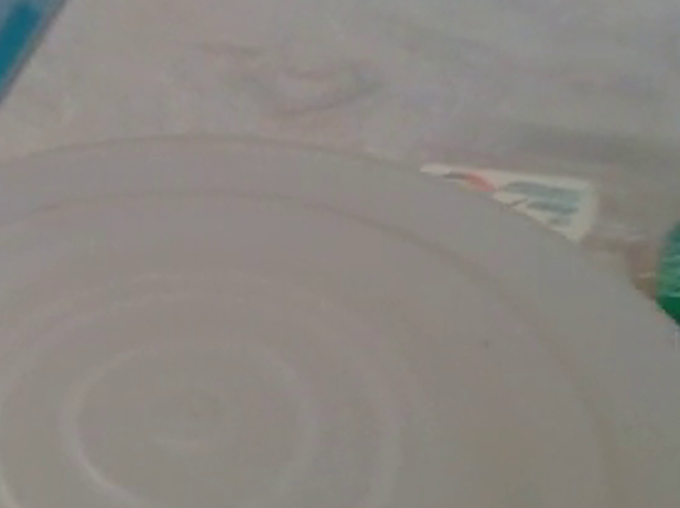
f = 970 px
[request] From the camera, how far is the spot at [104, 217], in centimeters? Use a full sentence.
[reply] From where the picture was taken, the spot at [104, 217] is about 8.0 cm away.
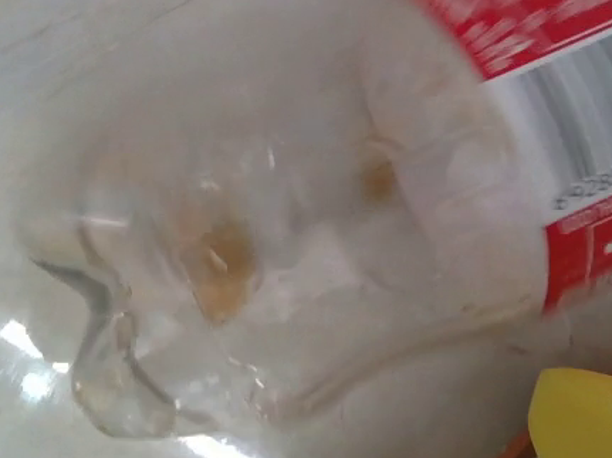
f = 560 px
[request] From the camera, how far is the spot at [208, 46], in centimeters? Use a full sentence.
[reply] From where the picture was taken, the spot at [208, 46] is about 12.3 cm away.
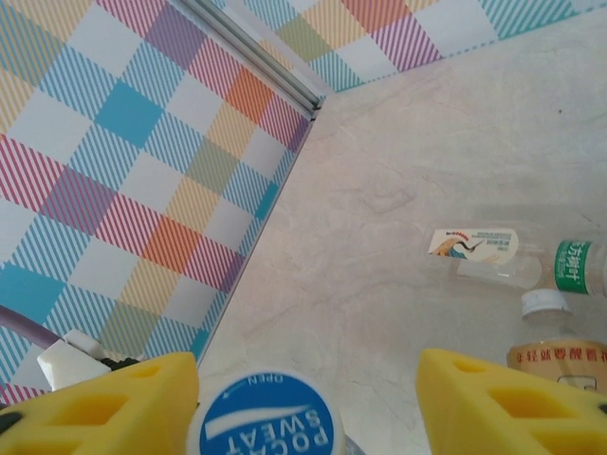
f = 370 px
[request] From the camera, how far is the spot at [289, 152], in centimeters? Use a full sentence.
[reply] From where the picture was taken, the spot at [289, 152] is about 85.1 cm away.
